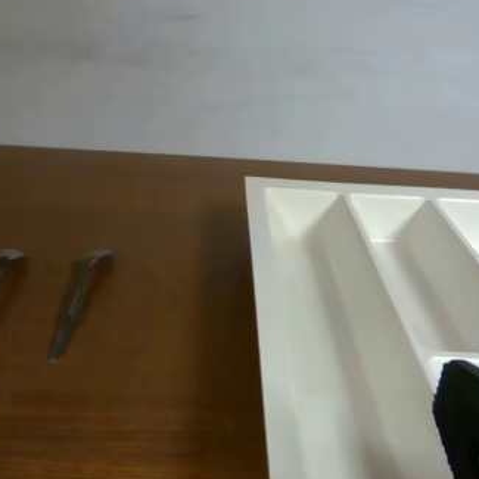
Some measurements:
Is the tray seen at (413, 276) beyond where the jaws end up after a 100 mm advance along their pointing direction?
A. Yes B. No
A
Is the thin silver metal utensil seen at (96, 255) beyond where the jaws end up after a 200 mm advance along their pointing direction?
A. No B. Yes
B
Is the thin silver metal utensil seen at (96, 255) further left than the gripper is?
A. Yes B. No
A
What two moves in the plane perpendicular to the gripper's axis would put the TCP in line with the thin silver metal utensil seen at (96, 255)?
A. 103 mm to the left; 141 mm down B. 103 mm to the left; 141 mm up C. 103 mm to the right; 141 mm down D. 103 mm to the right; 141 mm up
A
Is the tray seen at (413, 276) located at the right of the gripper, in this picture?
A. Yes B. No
A
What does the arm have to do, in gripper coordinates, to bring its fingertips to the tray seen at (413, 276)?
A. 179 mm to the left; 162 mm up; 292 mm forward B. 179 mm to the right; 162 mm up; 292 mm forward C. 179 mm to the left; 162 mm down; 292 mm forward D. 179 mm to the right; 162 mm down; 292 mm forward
D
